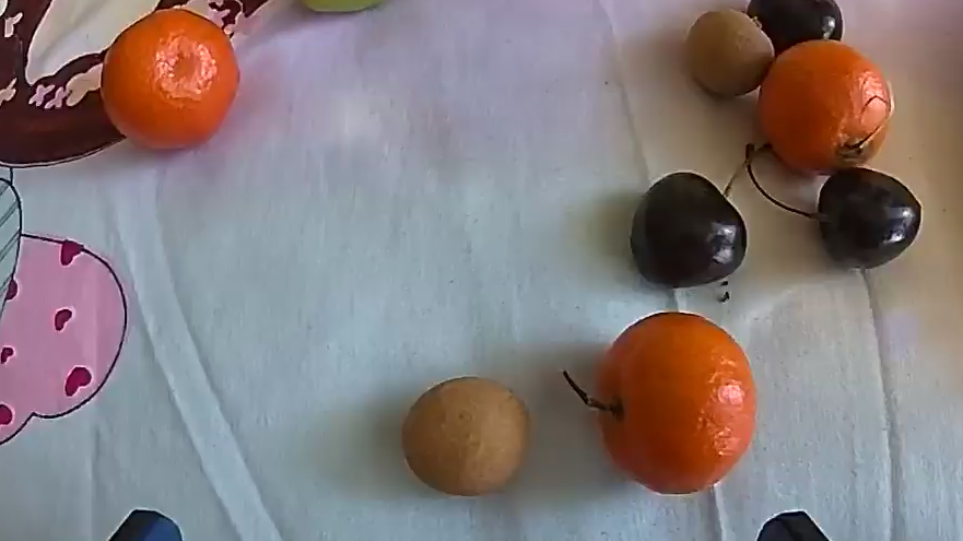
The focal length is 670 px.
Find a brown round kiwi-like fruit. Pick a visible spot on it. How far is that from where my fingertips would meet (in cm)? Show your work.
Where the fingertips would meet: at (466, 499), depth ~ 13.1 cm
Brown round kiwi-like fruit: at (467, 430), depth ~ 13.5 cm
Forward = object depth - fingertip depth = 13.5 - 13.1 = 0.4 cm
Right of the fingertips ~ 0.0 cm
Down from the fingertips ~ -1.3 cm
Total distance = sqrt(forward**2 + right**2 + down**2) = sqrt(0.4**2 + 0.0**2 + (-1.3)**2) = 1.4 cm
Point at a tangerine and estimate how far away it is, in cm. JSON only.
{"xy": [169, 79], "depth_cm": 16.0}
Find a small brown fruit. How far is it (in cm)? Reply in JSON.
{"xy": [728, 45], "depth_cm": 16.3}
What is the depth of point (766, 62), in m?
0.163
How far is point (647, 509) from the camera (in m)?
0.145
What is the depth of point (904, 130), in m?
0.169
